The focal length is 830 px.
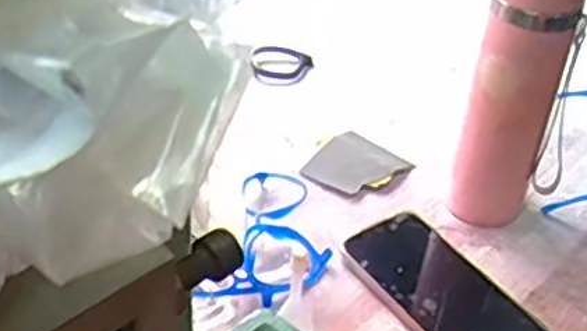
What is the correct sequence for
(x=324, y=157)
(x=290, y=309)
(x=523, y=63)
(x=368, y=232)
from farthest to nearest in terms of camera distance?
(x=324, y=157)
(x=368, y=232)
(x=523, y=63)
(x=290, y=309)

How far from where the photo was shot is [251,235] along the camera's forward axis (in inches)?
24.47

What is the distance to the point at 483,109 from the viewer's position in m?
0.616

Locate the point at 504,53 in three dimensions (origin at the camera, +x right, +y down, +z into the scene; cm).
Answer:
(14.5, -7.7, 57.7)

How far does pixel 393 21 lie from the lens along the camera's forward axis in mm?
1291

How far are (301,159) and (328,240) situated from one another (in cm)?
10.8

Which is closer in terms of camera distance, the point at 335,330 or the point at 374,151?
the point at 335,330

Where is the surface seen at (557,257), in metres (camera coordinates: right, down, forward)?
(0.208, 0.073, 0.652)

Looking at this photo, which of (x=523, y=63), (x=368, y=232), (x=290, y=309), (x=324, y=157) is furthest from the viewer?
(x=324, y=157)

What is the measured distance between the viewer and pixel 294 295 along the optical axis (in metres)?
0.530

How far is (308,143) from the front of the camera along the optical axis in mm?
733

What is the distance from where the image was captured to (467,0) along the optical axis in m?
1.187

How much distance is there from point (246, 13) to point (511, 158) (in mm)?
869

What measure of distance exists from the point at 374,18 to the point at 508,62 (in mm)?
748

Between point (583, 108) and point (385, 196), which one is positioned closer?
point (385, 196)

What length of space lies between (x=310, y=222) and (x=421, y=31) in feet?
2.235

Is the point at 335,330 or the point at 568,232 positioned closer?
the point at 335,330

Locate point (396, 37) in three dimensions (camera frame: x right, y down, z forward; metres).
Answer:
(0.160, -0.199, 1.297)

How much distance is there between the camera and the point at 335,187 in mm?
702

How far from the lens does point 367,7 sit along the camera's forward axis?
1320 mm

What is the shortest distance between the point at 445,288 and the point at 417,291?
0.072 feet

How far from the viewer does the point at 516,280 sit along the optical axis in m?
0.627

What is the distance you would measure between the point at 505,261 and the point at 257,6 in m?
0.865
